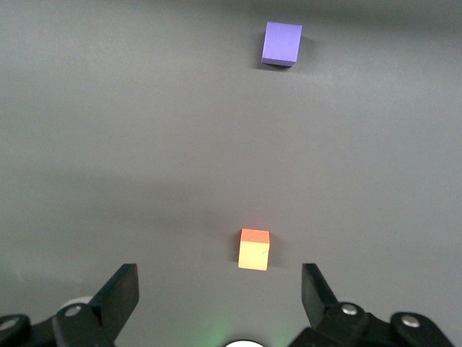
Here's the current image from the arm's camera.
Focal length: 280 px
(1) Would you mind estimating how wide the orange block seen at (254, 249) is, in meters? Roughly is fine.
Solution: 0.06 meters
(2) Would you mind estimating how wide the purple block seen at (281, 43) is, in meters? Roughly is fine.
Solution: 0.07 meters
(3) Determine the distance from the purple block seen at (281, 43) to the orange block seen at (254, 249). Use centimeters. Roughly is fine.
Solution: 40 centimeters
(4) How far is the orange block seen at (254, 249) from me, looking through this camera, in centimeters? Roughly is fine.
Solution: 58 centimeters
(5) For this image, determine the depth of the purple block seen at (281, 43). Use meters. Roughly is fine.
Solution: 0.50 meters
